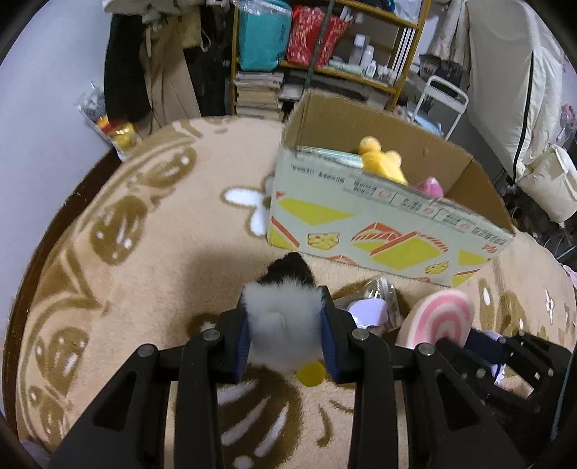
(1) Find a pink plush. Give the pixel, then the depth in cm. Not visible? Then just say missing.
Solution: (429, 186), 22.0 centimeters
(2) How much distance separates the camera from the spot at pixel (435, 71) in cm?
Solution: 48.9
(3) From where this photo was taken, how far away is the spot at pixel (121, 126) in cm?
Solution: 64.5
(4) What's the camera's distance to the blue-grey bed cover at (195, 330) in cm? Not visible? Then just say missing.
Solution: missing
